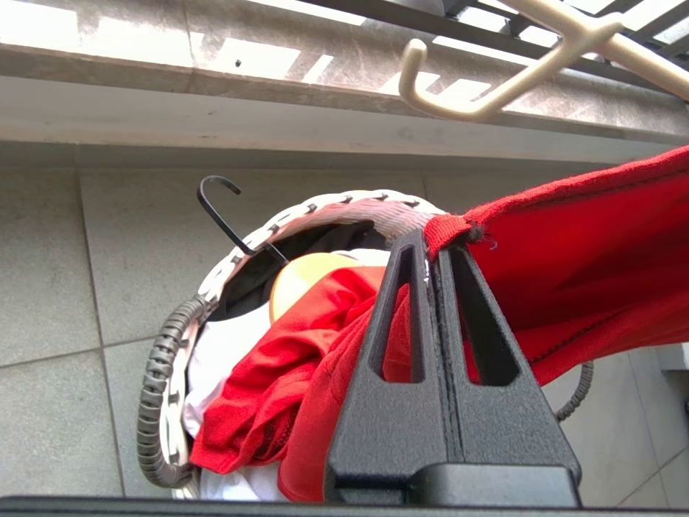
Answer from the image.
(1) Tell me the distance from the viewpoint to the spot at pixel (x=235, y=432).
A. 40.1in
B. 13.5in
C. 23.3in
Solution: B
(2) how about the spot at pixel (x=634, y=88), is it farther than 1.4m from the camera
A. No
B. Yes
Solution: A
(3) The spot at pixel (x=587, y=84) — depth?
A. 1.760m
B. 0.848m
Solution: B
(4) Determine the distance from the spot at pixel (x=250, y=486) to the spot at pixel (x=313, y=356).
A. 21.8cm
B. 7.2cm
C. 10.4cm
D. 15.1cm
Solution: C
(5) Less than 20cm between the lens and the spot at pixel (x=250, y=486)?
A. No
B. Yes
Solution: A
